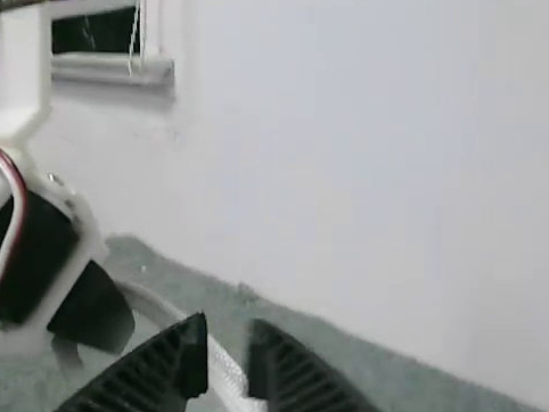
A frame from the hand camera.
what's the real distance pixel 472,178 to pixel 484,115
approximately 5.3 centimetres

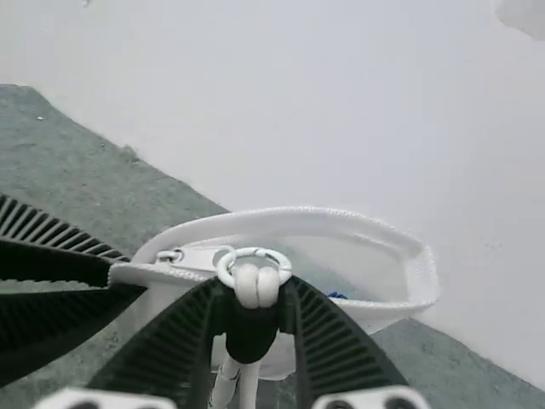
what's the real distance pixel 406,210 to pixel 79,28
approximately 53.9 centimetres

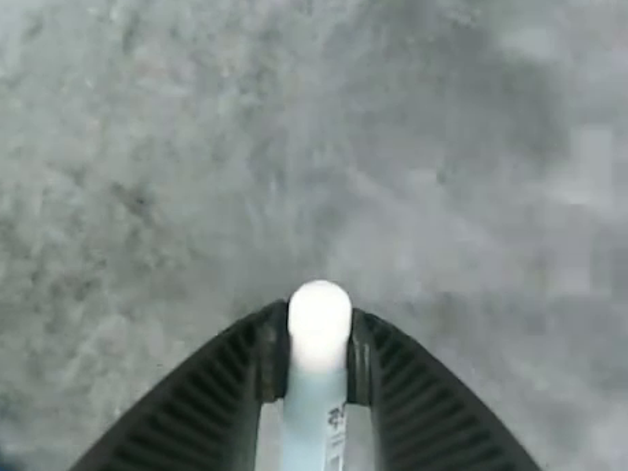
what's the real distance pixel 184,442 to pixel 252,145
approximately 5.6 centimetres

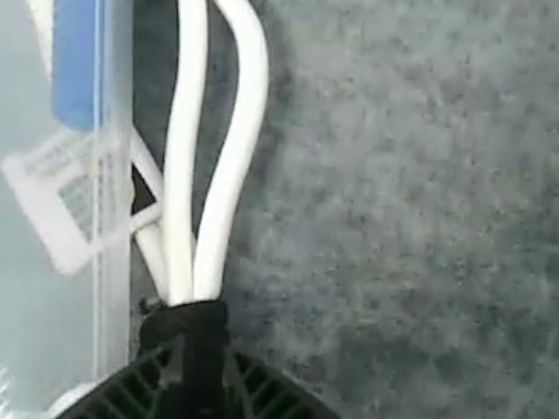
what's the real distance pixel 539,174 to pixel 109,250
approximately 8.8 centimetres

